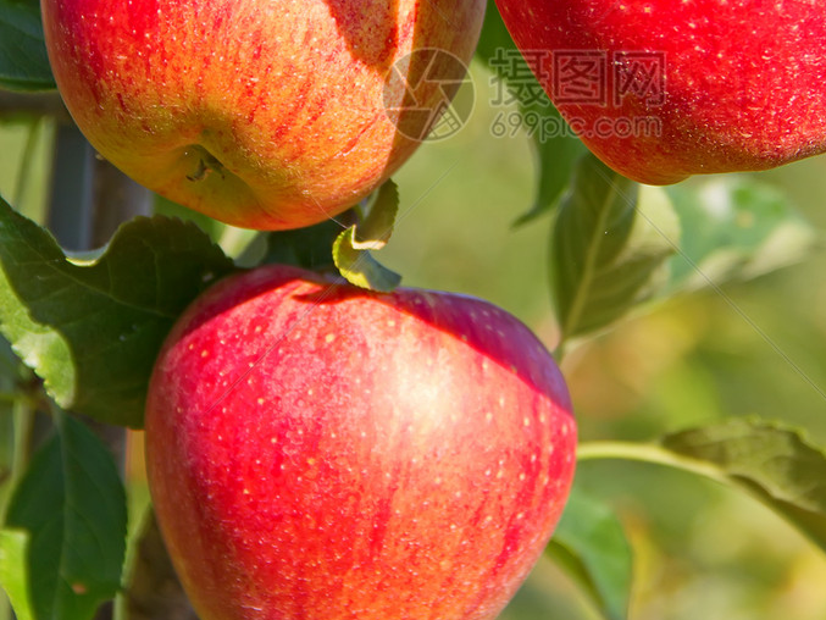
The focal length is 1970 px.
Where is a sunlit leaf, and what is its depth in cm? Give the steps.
Position in the image: (664, 241)
Opposite edges: (550, 263), (803, 217)
Size in the image = √((803 − 550)² + (263 − 217)²) = 257 px
True size ≈ 5.4 cm
Distance = focal length × true size / size in the image = 1970 × 5.4 / 257 = 41.4 cm
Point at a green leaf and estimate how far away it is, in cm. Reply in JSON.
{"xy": [609, 592], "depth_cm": 39.1}
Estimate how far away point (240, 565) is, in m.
0.31
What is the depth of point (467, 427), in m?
0.31
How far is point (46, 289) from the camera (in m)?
0.32
